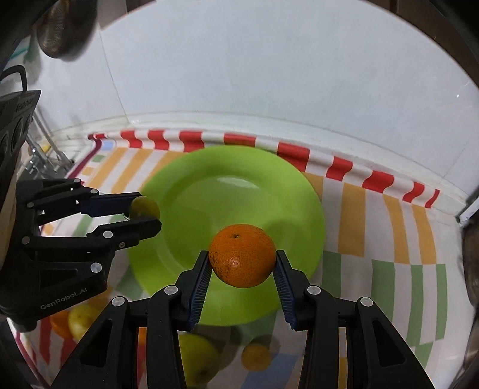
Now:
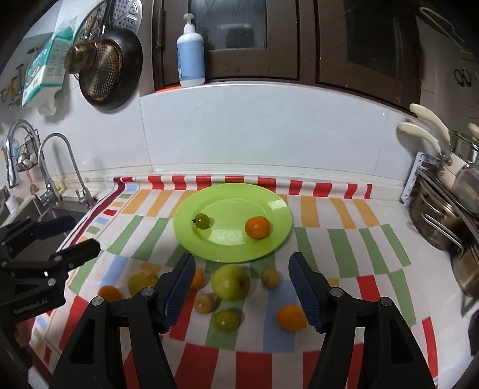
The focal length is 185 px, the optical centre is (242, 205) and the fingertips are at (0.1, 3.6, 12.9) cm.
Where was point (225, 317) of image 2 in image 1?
out of view
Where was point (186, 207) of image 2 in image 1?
[158, 183]
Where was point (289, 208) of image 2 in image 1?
[322, 205]
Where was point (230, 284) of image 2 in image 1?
[188, 372]
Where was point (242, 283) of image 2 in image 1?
[205, 372]
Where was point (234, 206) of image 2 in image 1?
[231, 191]
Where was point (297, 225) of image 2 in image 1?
[330, 246]
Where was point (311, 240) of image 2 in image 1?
[345, 279]
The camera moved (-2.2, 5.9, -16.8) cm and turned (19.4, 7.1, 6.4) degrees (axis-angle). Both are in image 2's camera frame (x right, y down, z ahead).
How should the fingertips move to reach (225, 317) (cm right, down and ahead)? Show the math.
Match in image 1: out of view, so can't triangulate
Estimated depth ≈ 18.3 cm
Right of the camera ≈ -1.9 cm
Down from the camera ≈ 12.8 cm
From the fingertips = (right, down, depth) - fingertips = (-1.9, 12.8, 18.3) - (0.1, 3.6, 12.9) = (-2.0, 9.2, 5.4) cm
Would closing now pinch that exact spot? no
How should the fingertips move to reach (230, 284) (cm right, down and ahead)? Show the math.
Match in image 1: (188, 372)
Lens distortion: too large to triangulate
Estimated depth ≈ 20.3 cm
Right of the camera ≈ -1.3 cm
Down from the camera ≈ 9.2 cm
From the fingertips = (right, down, depth) - fingertips = (-1.3, 9.2, 20.3) - (0.1, 3.6, 12.9) = (-1.4, 5.6, 7.4) cm
Would closing now pinch that exact spot? no
